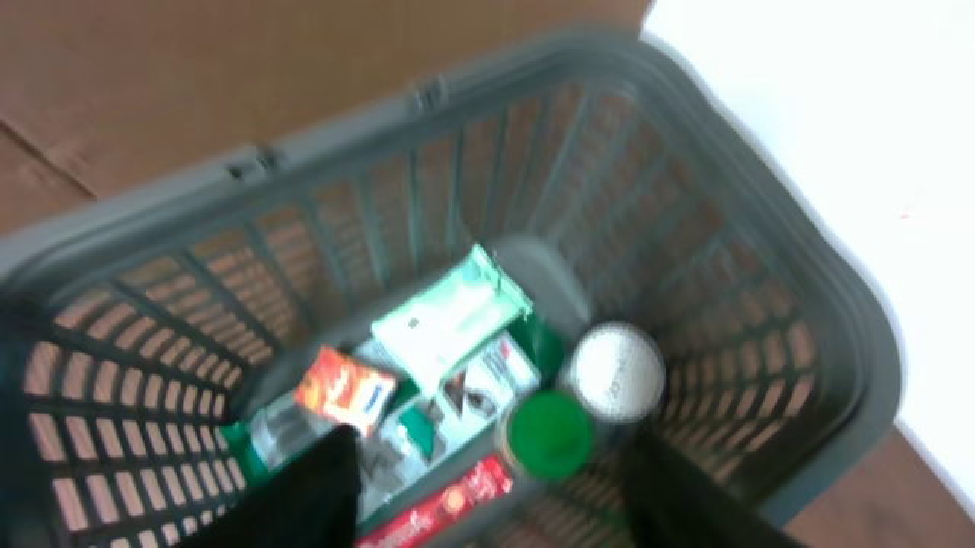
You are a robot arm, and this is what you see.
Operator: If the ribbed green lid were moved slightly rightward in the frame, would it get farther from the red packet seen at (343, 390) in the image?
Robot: yes
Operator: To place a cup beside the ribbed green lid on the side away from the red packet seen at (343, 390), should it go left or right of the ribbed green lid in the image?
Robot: right
